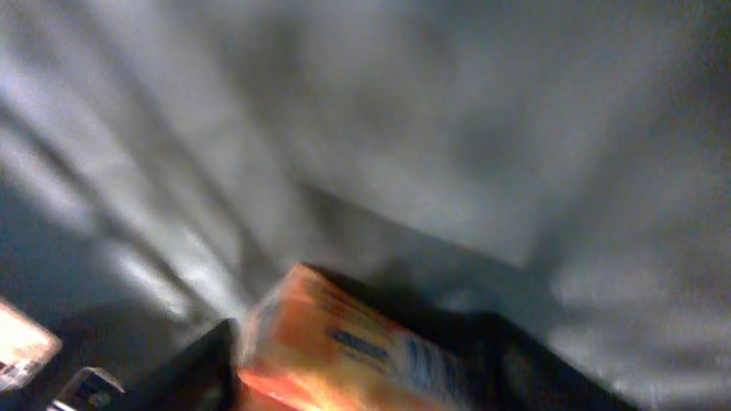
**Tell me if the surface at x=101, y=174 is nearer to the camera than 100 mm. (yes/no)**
Yes.

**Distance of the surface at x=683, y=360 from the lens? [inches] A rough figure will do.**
Approximately 4 in.

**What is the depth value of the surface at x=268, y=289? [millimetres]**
Approximately 94 mm.

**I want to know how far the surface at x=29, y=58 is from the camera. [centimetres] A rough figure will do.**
Approximately 7 cm.

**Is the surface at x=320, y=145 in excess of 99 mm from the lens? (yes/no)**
No.

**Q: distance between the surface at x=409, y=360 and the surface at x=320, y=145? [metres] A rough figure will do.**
Approximately 0.05 m.

